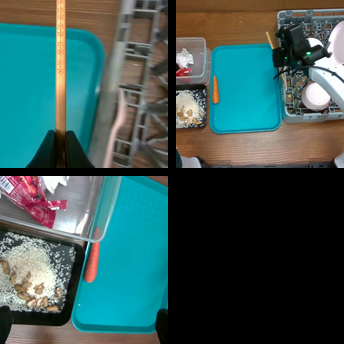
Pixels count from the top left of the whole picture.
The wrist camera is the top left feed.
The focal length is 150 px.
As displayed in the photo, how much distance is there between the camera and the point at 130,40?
10.01 inches

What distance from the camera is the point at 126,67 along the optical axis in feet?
0.815

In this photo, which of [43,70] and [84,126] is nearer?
[84,126]

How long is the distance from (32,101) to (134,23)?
0.702 ft

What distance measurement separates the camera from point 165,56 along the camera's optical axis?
243 mm

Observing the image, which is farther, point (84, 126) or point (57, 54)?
point (84, 126)

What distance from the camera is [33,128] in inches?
9.86

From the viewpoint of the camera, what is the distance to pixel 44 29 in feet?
0.862

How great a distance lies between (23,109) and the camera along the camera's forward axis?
25.7cm

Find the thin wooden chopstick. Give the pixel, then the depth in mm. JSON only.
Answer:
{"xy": [60, 55], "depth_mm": 99}

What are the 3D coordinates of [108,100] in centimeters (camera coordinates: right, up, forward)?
(2.7, -1.8, 18.0)

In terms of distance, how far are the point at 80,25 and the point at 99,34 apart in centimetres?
3.9

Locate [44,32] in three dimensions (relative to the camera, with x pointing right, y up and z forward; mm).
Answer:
(-73, 93, 267)

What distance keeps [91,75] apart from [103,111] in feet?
0.266

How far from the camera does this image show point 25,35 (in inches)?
10.96

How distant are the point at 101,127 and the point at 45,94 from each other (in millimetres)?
117

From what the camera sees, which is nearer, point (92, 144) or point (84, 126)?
point (92, 144)

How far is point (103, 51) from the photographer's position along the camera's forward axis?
0.789 ft
